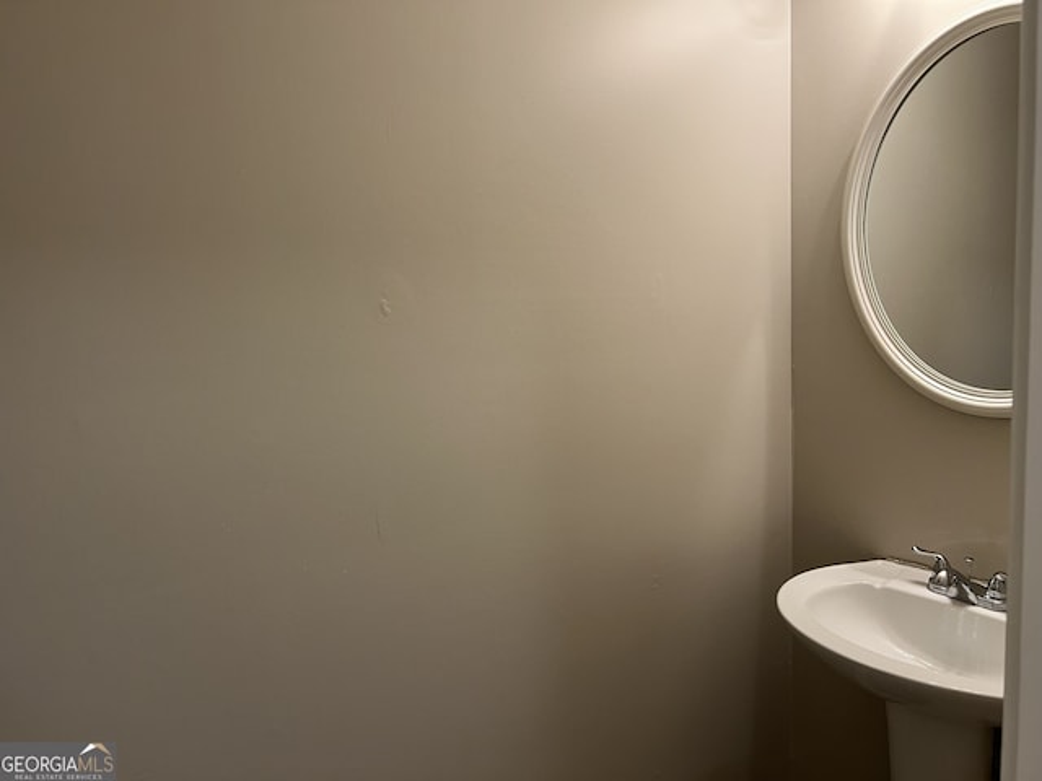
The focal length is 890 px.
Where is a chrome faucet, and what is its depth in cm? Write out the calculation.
Position in the image: (964, 583)
Edge pixels: (912, 549), (1005, 602)
Apparent span = sqrt((1005 - 912)^2 + (602 - 549)^2) = 107 px
Actual span ≈ 18.2 cm
Distance = focal length * actual span / apparent span = 890 * 18.2 / 107 = 151.4 cm
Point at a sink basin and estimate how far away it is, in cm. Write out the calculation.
Position in the image: (901, 637)
Edge pixels: (787, 583), (1002, 685)
Apparent span = sqrt((1002 - 787)^2 + (685 - 583)^2) = 238 px
Actual span ≈ 40.9 cm
Distance = focal length * actual span / apparent span = 890 * 40.9 / 238 = 152.9 cm
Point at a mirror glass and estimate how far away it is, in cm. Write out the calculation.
Position in the image: (953, 210)
Edge pixels: (943, 373), (959, 44)
Apparent span = sqrt((959 - 943)^2 + (373 - 44)^2) = 329 px
Actual span ≈ 58.9 cm
Distance = focal length * actual span / apparent span = 890 * 58.9 / 329 = 159.3 cm
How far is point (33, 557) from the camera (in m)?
1.382
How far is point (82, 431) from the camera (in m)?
1.400
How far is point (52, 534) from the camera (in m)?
1.390
